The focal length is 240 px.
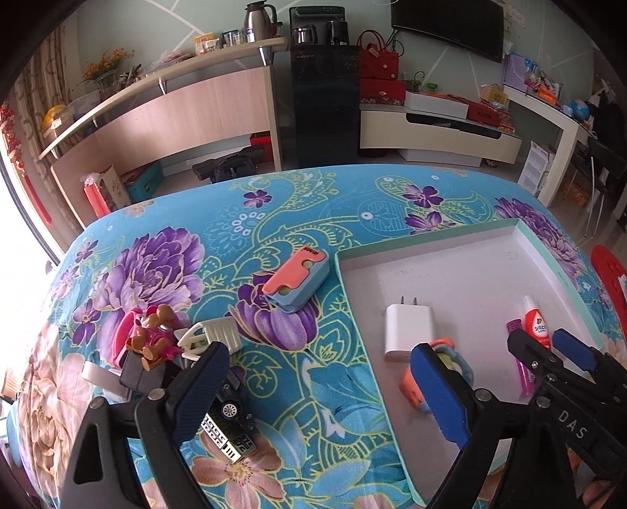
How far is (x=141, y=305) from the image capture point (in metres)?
0.228

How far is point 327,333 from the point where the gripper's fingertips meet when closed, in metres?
0.081

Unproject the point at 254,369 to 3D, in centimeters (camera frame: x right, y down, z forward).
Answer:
(-5.4, 7.9, 18.9)

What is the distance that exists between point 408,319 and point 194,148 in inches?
65.70

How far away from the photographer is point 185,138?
1088 millimetres

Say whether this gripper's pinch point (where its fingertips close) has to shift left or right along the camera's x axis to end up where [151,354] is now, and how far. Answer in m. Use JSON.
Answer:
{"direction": "left", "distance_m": 0.124}

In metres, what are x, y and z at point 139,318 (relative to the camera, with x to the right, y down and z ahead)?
(-0.179, 0.043, 0.190)

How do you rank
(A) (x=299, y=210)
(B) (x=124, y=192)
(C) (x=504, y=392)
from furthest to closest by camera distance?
1. (B) (x=124, y=192)
2. (A) (x=299, y=210)
3. (C) (x=504, y=392)

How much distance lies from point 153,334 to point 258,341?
9.5 cm

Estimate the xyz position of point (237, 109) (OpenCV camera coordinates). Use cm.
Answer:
(-44.0, -91.1, 103.3)

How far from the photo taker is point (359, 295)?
0.230 metres

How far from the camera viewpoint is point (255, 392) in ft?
0.577

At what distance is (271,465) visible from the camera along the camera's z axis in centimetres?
13.7

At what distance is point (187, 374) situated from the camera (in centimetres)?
7.6

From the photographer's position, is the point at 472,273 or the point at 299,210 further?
the point at 299,210

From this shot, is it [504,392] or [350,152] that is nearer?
[504,392]

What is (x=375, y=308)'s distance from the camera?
0.219 m

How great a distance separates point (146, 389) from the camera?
146 millimetres

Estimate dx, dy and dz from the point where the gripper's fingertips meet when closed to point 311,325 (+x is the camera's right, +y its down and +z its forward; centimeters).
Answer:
(-0.6, 1.0, 8.4)

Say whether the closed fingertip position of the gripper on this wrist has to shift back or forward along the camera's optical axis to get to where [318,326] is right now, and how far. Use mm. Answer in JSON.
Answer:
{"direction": "forward", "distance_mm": 84}

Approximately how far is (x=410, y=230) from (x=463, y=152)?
1.444m

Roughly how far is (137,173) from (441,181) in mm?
1634

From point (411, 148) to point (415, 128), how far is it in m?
0.133

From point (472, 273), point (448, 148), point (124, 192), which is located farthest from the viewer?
point (448, 148)

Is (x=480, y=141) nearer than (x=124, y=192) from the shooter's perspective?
No

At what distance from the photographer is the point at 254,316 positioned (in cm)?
22.3

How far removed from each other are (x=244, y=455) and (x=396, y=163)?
1.523m
